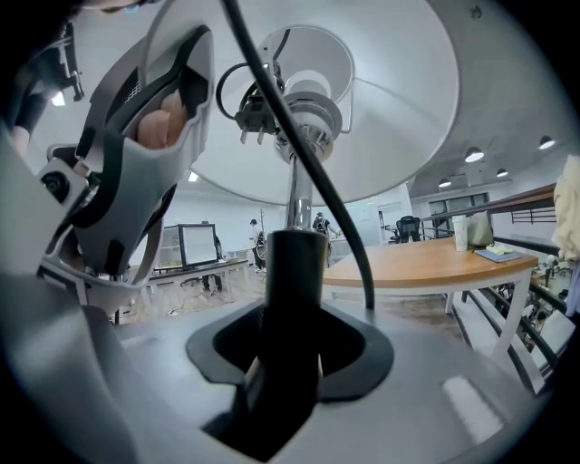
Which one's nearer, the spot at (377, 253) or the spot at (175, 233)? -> The spot at (377, 253).
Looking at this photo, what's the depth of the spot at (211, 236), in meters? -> 1.43 m.
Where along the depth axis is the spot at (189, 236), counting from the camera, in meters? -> 1.22 m.
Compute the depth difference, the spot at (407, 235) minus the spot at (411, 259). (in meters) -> 2.14 m.
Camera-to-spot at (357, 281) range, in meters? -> 0.51 m.
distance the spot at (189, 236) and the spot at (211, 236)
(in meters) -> 0.25 m.
